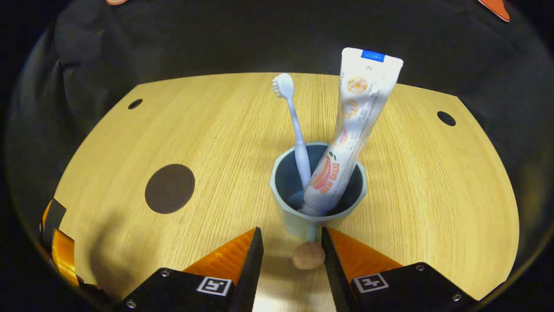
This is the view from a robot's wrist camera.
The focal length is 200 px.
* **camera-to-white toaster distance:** not in view
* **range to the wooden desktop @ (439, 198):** 0.190 m
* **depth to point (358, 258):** 0.093 m
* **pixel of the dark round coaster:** (169, 188)
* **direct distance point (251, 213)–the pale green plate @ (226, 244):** not in this picture
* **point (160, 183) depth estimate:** 0.254 m
